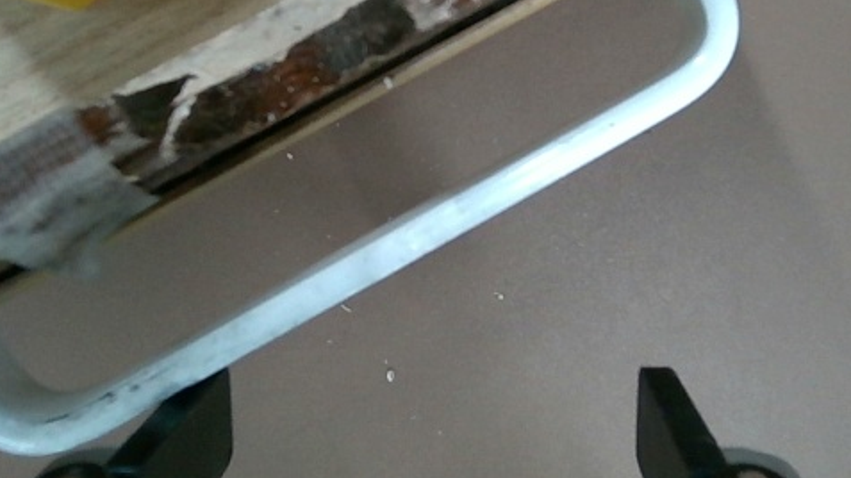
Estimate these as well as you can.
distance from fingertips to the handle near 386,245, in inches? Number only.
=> 2.1
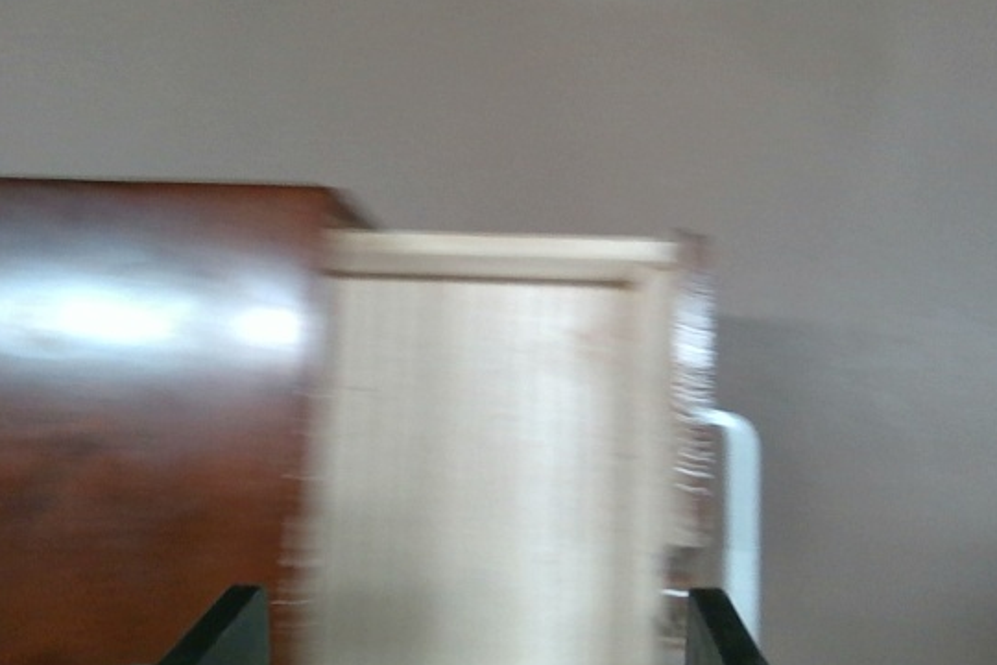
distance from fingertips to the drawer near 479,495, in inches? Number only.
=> 8.3
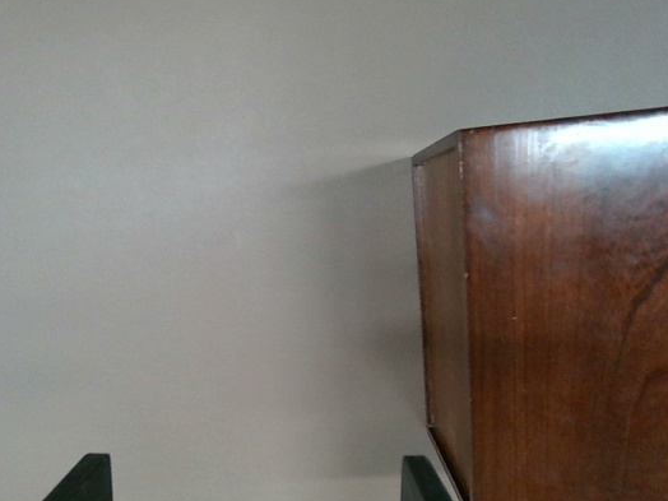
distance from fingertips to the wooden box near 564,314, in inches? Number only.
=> 12.9
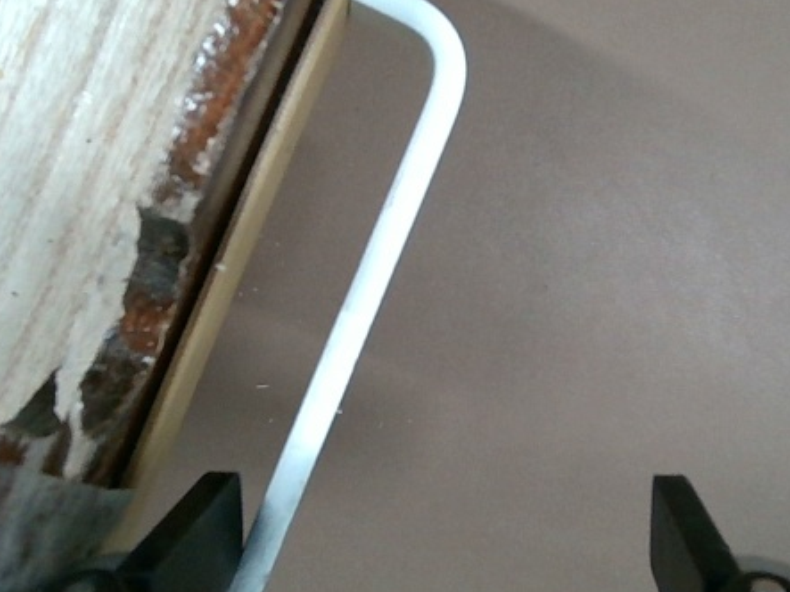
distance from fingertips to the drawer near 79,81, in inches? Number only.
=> 4.7
